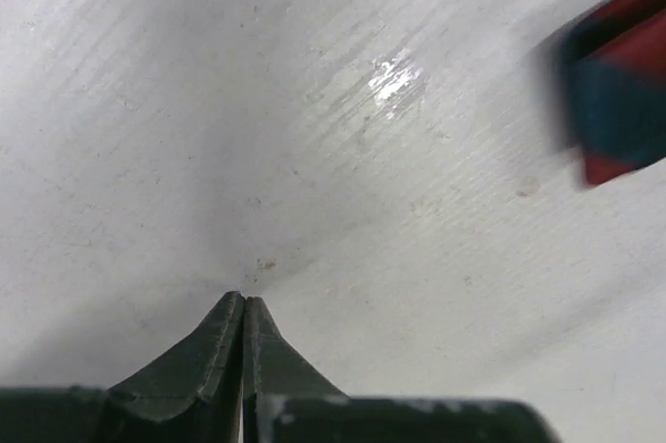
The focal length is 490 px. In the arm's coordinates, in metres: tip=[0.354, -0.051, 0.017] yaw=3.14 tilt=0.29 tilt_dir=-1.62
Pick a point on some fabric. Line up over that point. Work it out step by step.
Fabric: pixel (654, 50)
Spot straight below the gripper: (244, 287)
Offset right in the picture ≈ 0.095 m
Offset up in the picture ≈ 0.073 m
Picture right, in the arm's axes = (cos(yaw), sin(yaw)) = (cos(3.14), sin(3.14)) = (-1.000, 0.002)
Picture up, in the arm's axes = (-sin(yaw), cos(yaw)) = (-0.002, -1.000)
Move = offset right × picture right + offset up × picture up = 0.095 × (-1.000, 0.002) + 0.073 × (-0.002, -1.000) = (-0.095, -0.073) m
Goal = tip + move = (0.354, -0.051) + (-0.095, -0.073) = (0.259, -0.124) m
Distance to move = √((-0.095)² + (-0.073)²) = 0.120 m
Lined up to begin with (within 0.02 m)? 0.120 ≥ 0.02, so no
